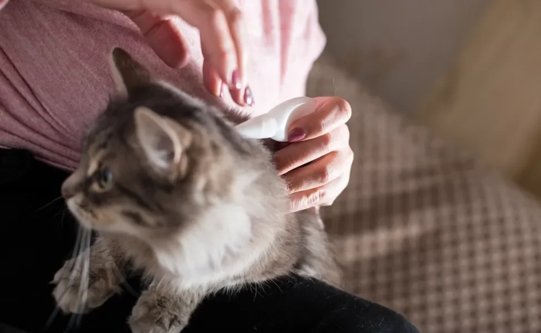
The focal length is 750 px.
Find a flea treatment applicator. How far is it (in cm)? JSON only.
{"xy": [277, 120], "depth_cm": 51.0}
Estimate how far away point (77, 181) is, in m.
0.47
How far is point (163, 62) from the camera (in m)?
0.55
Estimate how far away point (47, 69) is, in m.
0.53
